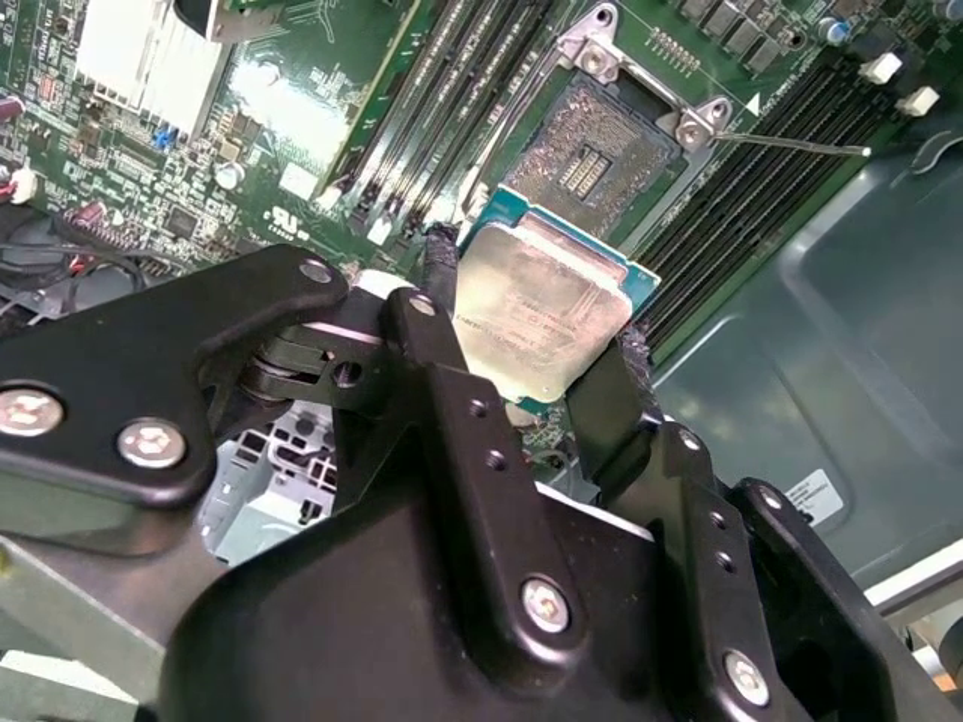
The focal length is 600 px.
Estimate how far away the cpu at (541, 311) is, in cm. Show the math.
Real size ≈ 4.2 cm
Endpoints: (459, 260), (602, 350)
Size in the image = √((602 − 459)² + (350 − 260)²) = 169 px
Depth = focal length × real size ÷ size in the image = 600 × 4.2 ÷ 169 = 14.9 cm
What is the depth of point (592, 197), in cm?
24.3
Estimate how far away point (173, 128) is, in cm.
23.4
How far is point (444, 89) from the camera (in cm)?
22.0
